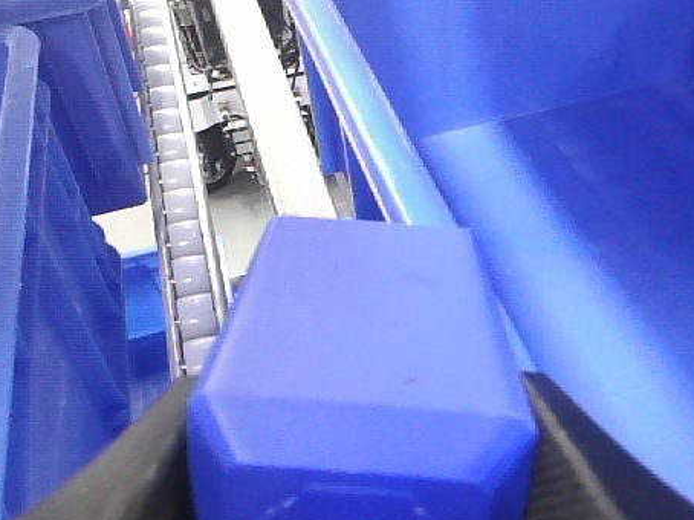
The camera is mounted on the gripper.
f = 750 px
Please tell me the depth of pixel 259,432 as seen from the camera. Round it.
Roughly 3 inches.

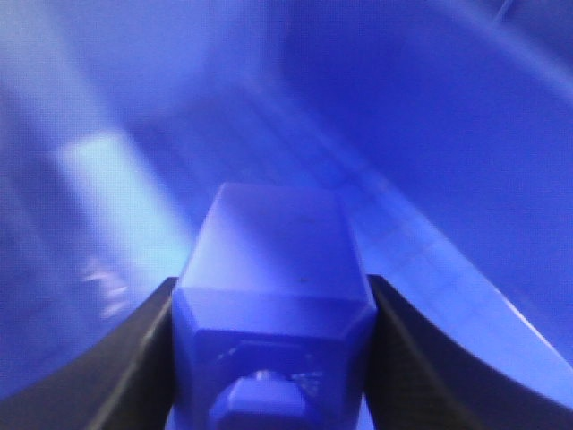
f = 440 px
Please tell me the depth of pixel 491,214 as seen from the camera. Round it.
Roughly 13 inches.

